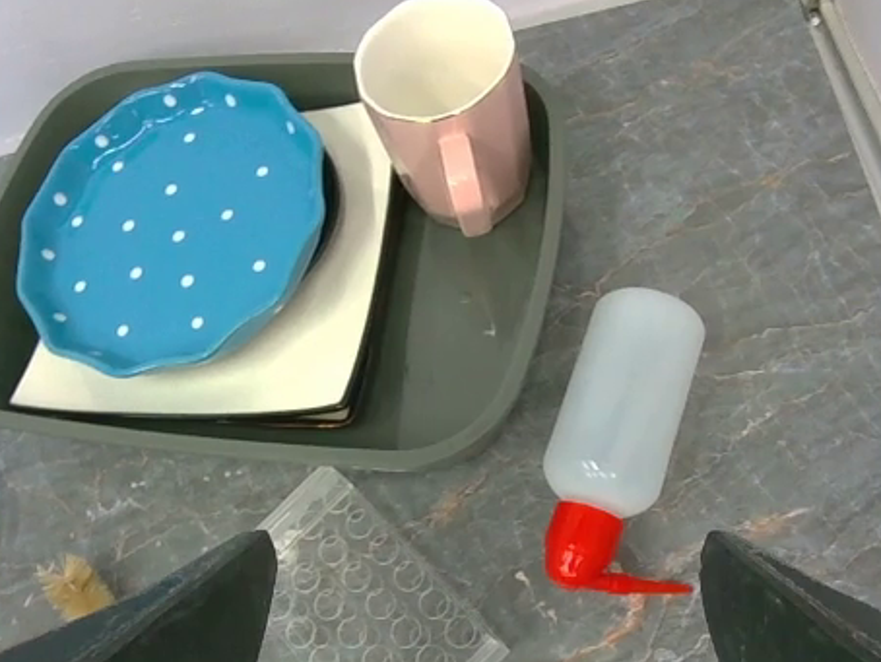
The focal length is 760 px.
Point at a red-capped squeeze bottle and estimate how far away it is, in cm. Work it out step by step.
Position in the image: (621, 412)
Edge pixels: (614, 593), (629, 290)
Apparent size = √((629 - 614)² + (593 - 290)²) = 303 px
True size ≈ 14.7 cm
Depth = focal length × true size / apparent size = 760 × 14.7 / 303 = 36.9 cm
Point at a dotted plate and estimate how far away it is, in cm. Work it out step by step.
Position in the image: (173, 226)
Edge pixels: (42, 337), (306, 121)
Apparent size = √((306 - 42)² + (337 - 121)²) = 341 px
True size ≈ 19.4 cm
Depth = focal length × true size / apparent size = 760 × 19.4 / 341 = 43.2 cm
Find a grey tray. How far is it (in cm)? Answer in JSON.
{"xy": [462, 303], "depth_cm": 45.2}
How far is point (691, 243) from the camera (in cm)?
44.3
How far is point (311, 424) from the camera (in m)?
0.419
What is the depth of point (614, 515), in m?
0.355
